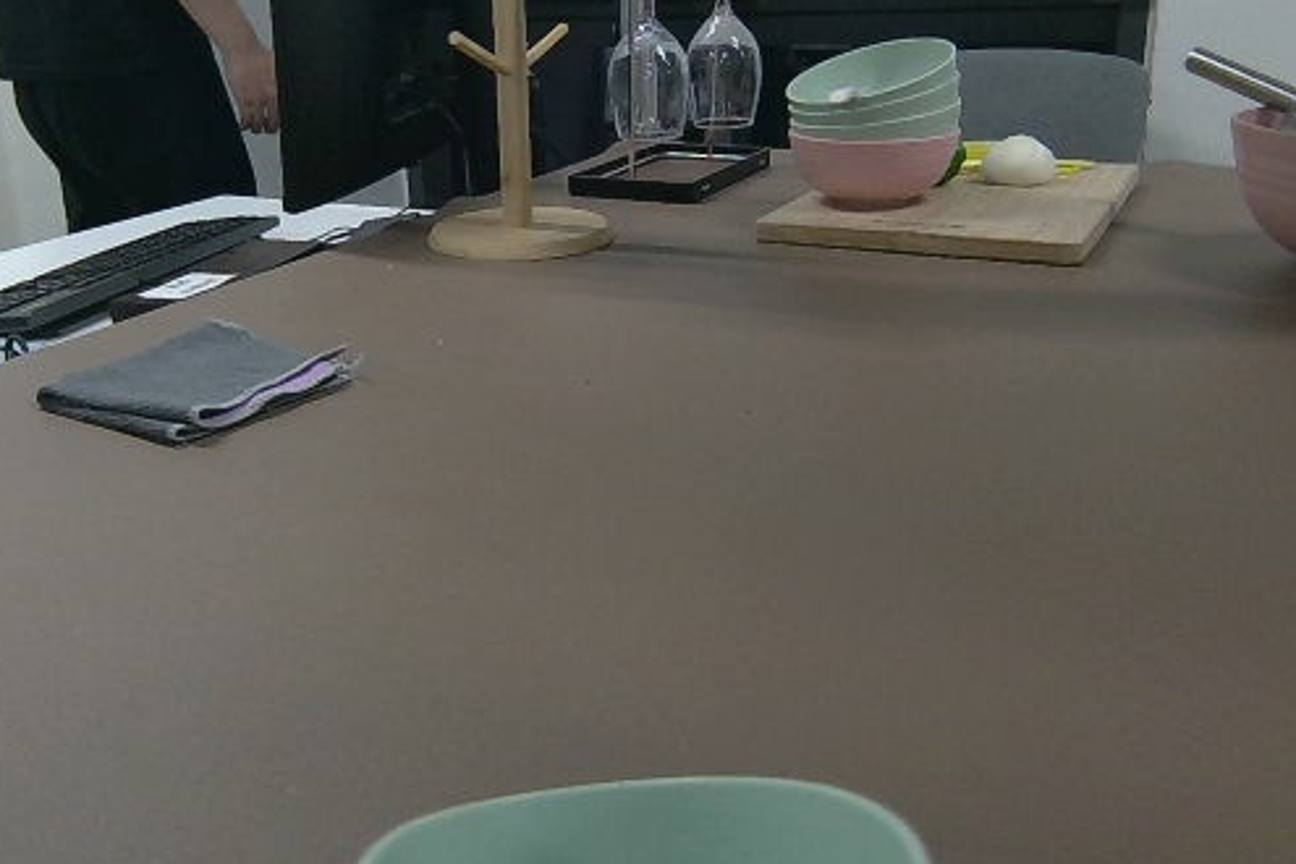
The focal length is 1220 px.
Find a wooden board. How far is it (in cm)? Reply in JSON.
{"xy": [1056, 221], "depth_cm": 89.0}
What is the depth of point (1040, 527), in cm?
46.9
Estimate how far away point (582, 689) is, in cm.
37.9
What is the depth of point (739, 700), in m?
0.371
